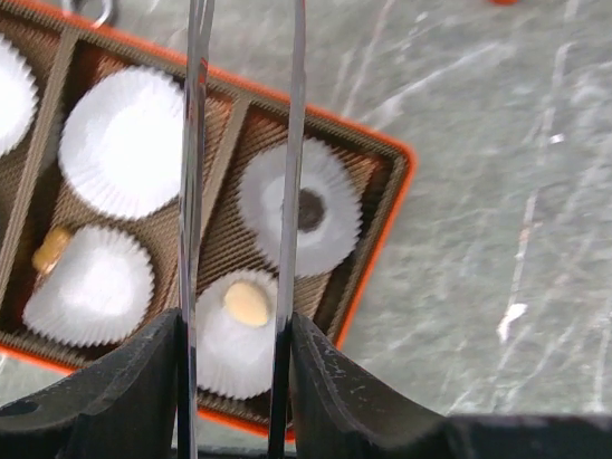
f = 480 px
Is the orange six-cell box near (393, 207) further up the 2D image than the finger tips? yes
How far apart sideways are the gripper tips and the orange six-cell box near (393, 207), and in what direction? 85 mm right
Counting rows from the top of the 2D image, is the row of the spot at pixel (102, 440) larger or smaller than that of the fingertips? larger
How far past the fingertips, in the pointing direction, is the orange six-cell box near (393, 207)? approx. 123 mm
